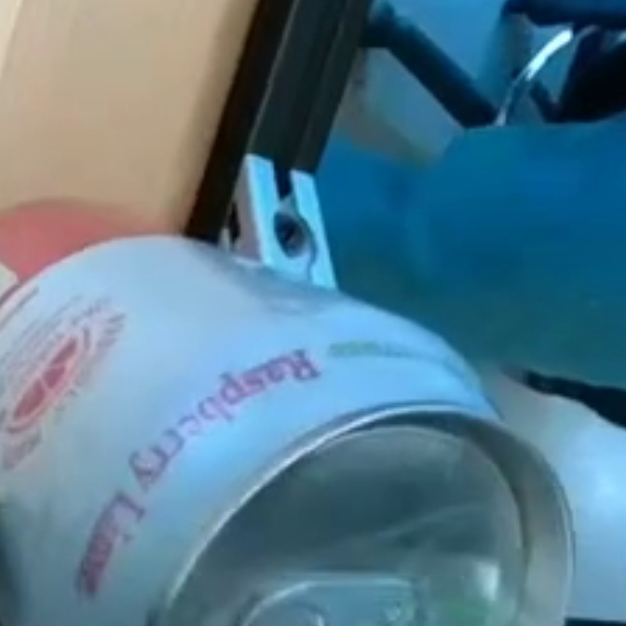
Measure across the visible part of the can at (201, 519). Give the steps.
Physical size: about 6.2 cm
Endpoints: (2, 619), (479, 380)
Size in the image = sqrt((479 - 2)^2 + (619 - 380)^2) = 534 px
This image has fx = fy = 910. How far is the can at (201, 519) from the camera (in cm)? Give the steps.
Distance = focal length * physical size / size in the image = 910 * 6.2 / 534 = 10.6 cm
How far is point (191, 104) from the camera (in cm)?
20.3
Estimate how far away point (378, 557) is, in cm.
10.4
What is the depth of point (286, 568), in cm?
9.9
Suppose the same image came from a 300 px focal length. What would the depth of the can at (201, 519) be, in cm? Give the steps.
Distance = focal length * physical size / size in the image = 300 * 6.2 / 534 = 3.5 cm
